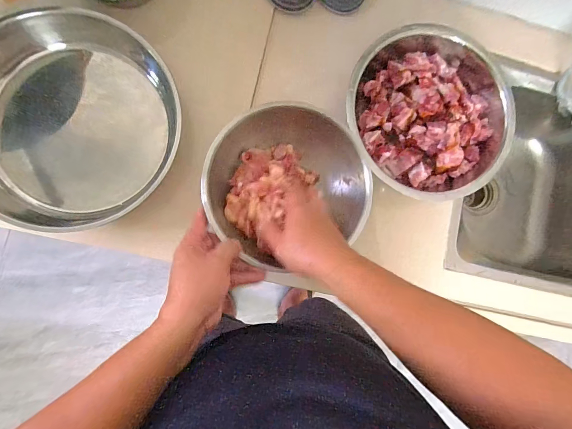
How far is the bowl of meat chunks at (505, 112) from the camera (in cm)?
50.5
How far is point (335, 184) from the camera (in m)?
0.412
